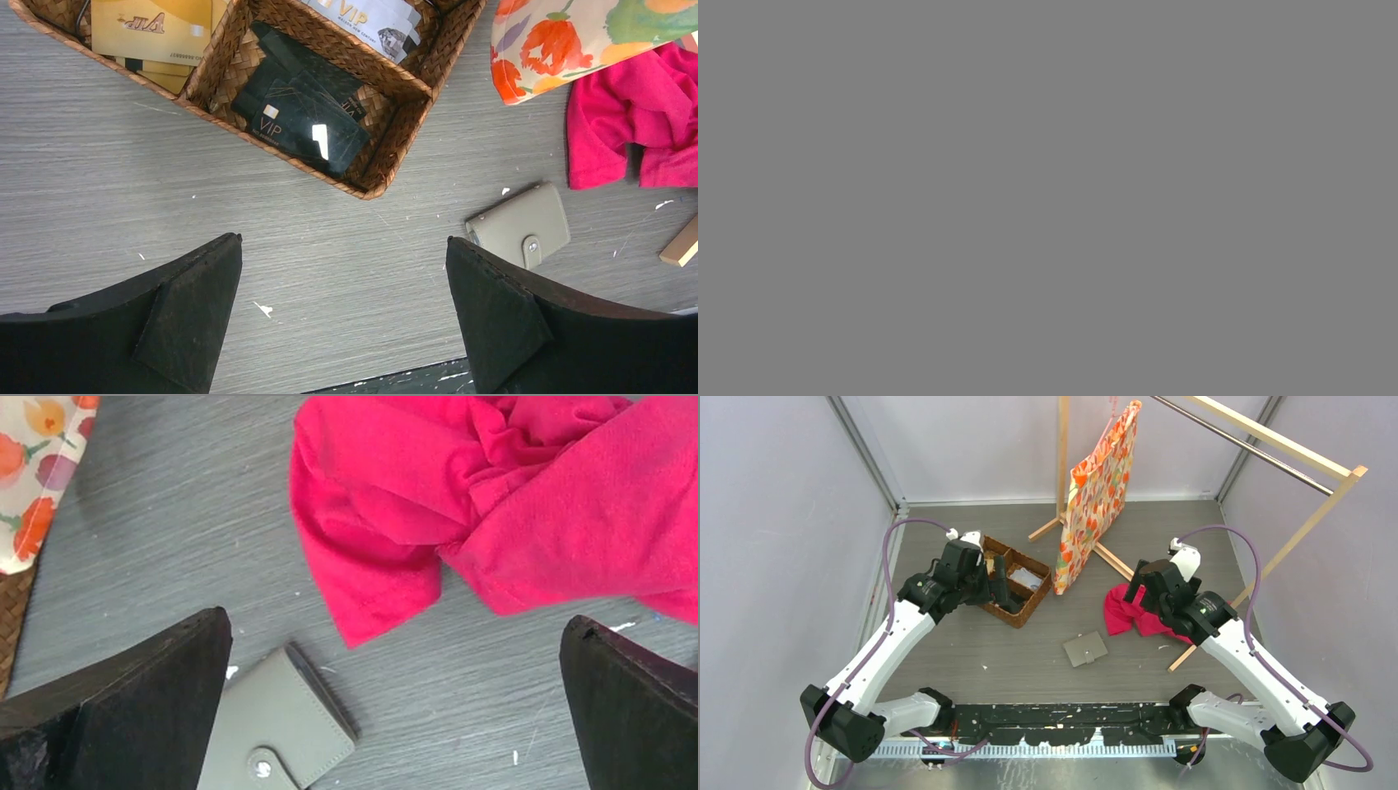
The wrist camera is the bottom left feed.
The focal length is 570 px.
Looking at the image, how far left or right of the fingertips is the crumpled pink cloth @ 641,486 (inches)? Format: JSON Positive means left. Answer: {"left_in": -4.2}
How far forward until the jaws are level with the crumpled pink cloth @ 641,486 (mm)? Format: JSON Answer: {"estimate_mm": 99}
